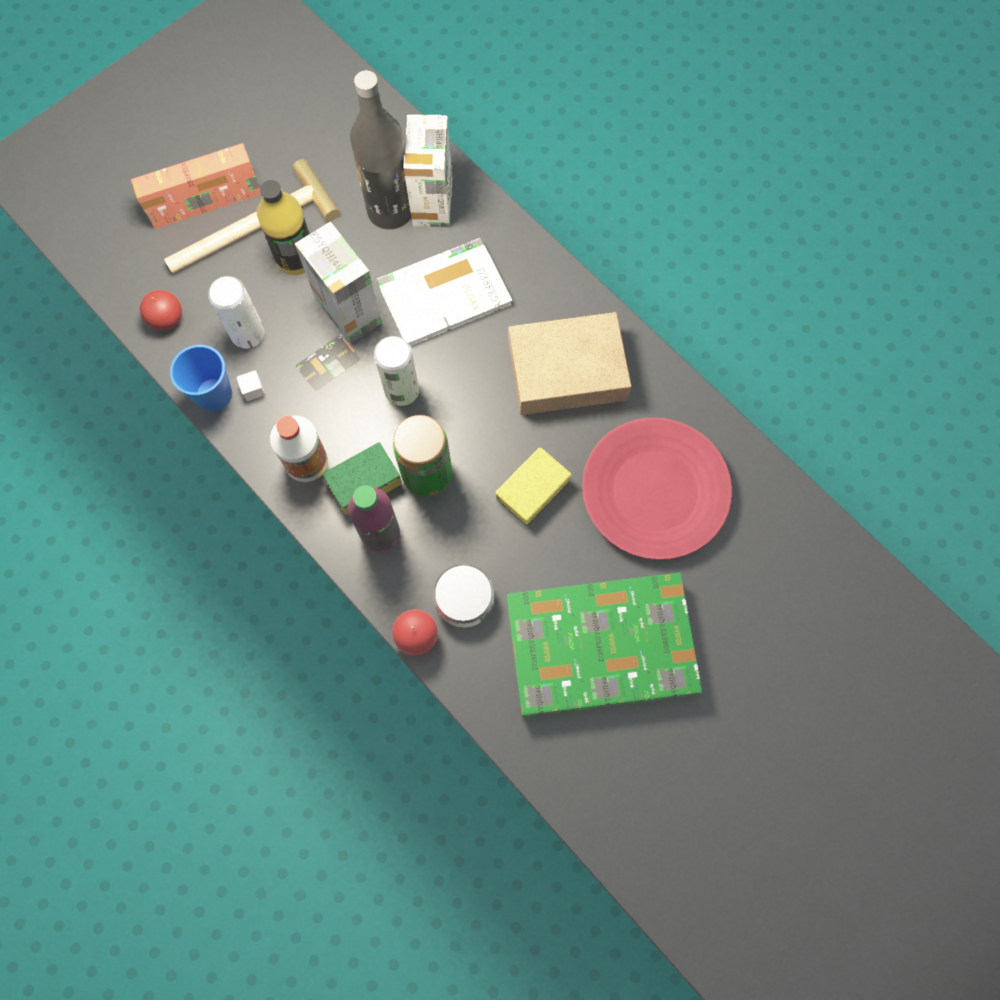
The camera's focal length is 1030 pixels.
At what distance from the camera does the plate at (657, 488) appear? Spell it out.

One hundred fifty-one centimetres.

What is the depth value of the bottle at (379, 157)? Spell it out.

One hundred forty-eight centimetres.

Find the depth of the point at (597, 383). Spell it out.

One hundred fifty-one centimetres.

